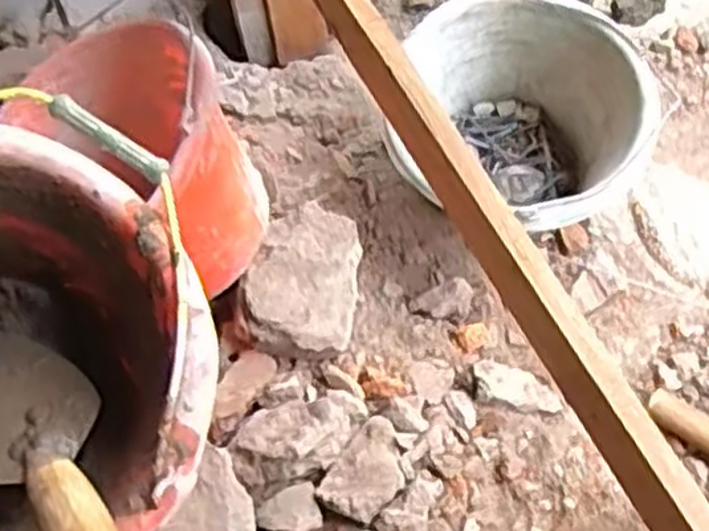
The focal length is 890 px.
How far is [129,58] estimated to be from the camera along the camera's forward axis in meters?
0.826

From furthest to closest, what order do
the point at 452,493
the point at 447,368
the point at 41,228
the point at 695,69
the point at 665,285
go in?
the point at 695,69 > the point at 665,285 > the point at 447,368 > the point at 452,493 > the point at 41,228

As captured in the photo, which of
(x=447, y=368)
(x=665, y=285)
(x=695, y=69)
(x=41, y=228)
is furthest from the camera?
(x=695, y=69)

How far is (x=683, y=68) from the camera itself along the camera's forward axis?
111.6cm

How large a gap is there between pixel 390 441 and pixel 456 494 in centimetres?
7.7

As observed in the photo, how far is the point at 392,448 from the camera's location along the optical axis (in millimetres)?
805

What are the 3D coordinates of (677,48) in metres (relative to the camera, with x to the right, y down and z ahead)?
(0.420, -0.283, 1.132)

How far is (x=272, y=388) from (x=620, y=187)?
37.1 centimetres

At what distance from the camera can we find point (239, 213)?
31.74 inches

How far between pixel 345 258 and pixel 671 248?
39.3 centimetres

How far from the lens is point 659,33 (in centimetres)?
114.3

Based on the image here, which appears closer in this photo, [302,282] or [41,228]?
[41,228]

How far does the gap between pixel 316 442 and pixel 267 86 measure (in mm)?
461

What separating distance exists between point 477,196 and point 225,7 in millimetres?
736

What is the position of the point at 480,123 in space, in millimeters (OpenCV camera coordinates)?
(142, -160, 999)

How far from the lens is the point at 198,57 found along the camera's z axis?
729 mm

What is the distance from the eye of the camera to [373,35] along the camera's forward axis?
541 millimetres

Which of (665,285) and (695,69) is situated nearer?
(665,285)

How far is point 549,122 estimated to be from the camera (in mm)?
1017

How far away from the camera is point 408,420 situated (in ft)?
2.722

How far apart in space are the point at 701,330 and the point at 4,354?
2.200ft

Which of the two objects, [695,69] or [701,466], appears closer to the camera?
[701,466]

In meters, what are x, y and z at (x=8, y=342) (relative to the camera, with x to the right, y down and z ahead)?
(-0.250, 0.056, 0.675)
